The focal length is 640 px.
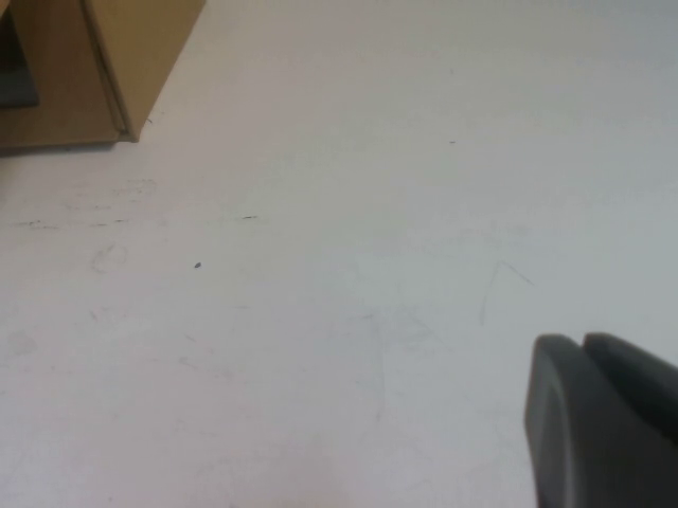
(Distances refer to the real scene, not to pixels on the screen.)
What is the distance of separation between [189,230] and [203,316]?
0.072m

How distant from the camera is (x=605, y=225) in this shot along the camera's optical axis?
1.116 feet

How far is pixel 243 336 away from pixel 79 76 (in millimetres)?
220

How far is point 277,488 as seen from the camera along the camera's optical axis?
0.240 meters

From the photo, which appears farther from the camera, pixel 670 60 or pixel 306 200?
pixel 670 60

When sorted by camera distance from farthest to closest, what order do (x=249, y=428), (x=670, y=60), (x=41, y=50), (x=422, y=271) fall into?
(x=670, y=60) > (x=41, y=50) > (x=422, y=271) > (x=249, y=428)

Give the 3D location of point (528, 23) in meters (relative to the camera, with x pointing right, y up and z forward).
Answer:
(0.167, 0.202, 0.546)

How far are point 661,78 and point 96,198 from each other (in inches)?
15.49

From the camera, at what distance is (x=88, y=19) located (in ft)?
1.258

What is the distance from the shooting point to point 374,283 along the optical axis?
0.320 m

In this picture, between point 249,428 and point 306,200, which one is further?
point 306,200

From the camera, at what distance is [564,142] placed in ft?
1.325

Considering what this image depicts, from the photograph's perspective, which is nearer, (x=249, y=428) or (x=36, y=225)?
(x=249, y=428)

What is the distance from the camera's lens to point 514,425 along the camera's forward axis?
25.3 cm

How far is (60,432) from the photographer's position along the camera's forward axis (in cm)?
26.7

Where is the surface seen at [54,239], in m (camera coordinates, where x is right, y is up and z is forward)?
(-0.157, 0.012, 0.367)

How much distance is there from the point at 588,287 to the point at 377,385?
116 mm

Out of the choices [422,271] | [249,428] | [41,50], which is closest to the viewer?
[249,428]

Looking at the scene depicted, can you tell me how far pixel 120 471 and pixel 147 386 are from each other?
4.1 cm

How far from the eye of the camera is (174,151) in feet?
1.411

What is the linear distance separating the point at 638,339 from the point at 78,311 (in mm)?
262

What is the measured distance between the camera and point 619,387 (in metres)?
0.085

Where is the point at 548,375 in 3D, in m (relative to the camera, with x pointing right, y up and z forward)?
(0.033, -0.018, 0.099)
